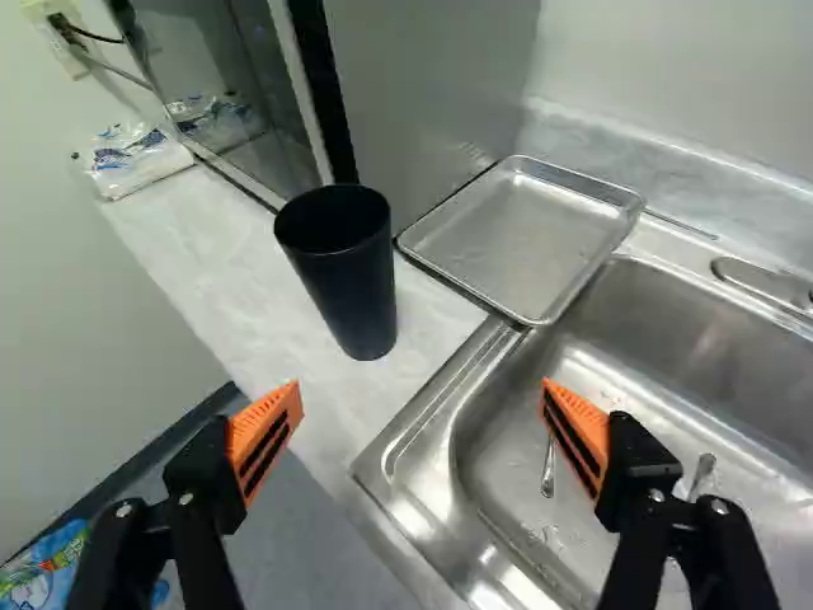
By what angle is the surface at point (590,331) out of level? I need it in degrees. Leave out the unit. 74
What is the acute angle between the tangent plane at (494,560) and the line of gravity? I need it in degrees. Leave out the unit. 88
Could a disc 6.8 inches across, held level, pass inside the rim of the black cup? no
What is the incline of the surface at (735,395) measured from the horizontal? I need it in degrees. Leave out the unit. 79
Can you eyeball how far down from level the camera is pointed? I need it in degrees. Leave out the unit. 53
